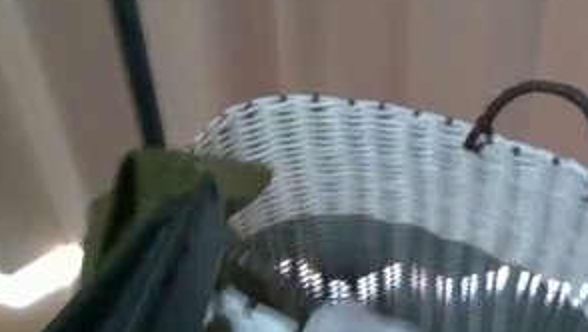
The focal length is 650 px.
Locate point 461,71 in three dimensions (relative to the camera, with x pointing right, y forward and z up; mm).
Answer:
(236, 915, 135)

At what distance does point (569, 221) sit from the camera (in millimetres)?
536

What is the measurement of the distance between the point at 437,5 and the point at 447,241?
36.5cm

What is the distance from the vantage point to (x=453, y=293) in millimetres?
655

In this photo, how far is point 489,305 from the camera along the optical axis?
2.072 ft

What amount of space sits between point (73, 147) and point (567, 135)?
687mm

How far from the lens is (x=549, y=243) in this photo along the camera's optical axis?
1.841 feet

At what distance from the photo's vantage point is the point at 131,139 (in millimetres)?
966

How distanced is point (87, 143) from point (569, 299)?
0.69m

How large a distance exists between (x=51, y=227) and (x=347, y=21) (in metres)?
0.55

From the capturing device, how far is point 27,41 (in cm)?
89.5

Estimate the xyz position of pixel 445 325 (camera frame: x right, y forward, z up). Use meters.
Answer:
(0.159, 0.668, -0.169)

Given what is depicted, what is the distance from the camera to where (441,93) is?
92.8 centimetres

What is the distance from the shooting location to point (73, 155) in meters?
0.99

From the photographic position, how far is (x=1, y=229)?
3.413 feet

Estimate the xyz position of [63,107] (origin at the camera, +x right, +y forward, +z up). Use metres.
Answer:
(-0.299, 0.942, 0.074)
